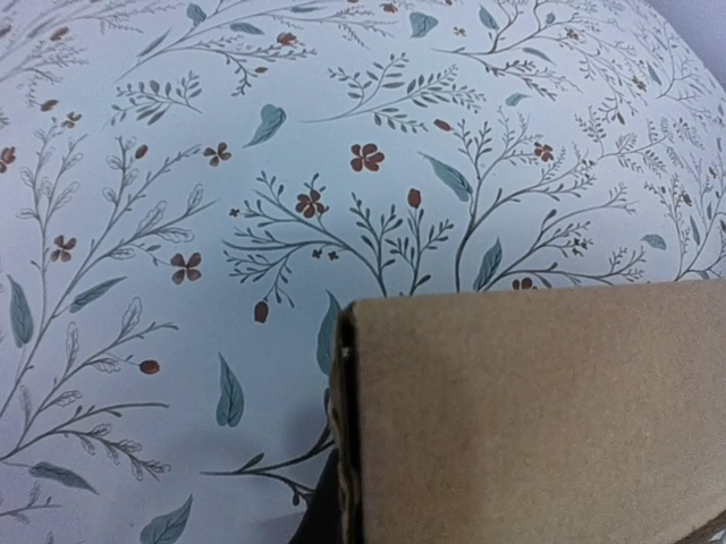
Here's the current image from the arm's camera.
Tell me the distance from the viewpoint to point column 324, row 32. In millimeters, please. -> 200 millimeters.
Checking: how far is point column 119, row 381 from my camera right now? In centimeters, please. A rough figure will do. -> 13 centimeters.
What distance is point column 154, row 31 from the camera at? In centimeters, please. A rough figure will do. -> 18 centimeters.
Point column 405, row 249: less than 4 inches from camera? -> No.
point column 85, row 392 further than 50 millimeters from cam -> Yes.
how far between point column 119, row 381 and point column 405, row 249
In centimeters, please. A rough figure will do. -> 13 centimeters.
